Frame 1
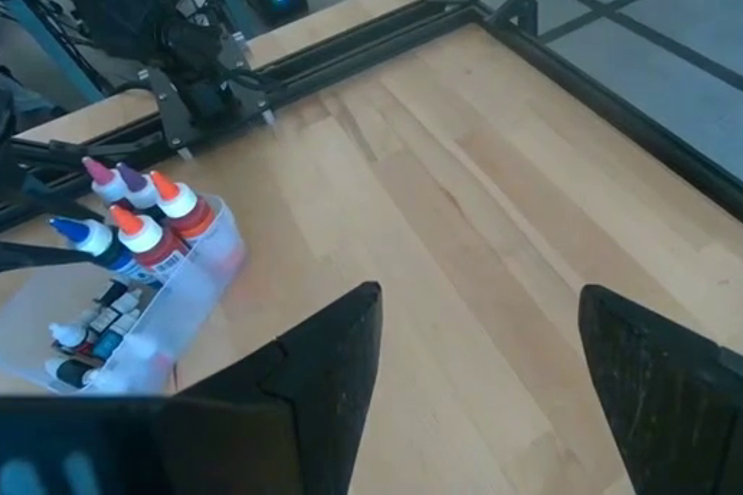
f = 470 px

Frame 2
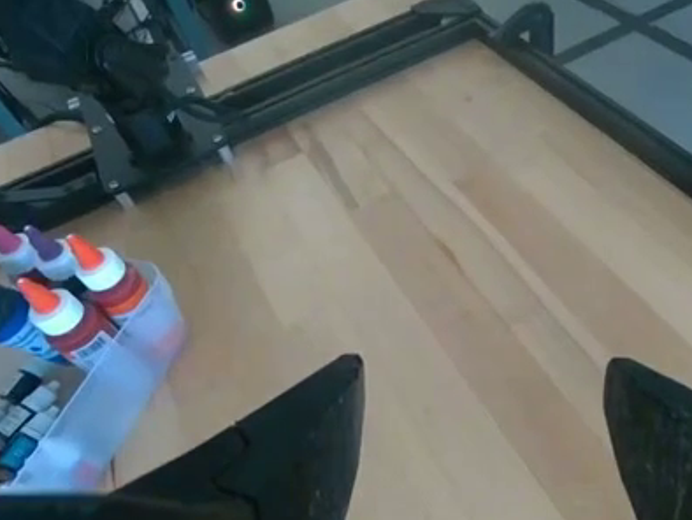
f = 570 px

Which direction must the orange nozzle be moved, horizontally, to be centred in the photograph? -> right
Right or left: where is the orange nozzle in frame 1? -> left
